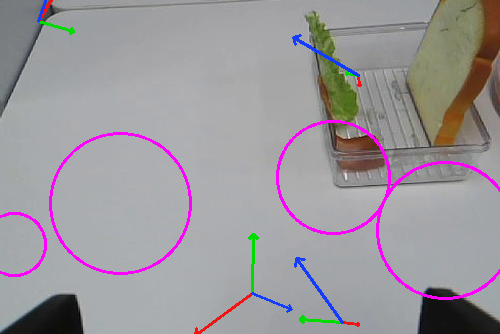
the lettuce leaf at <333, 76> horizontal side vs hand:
right
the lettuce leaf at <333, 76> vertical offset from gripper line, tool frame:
up by 0.5 cm
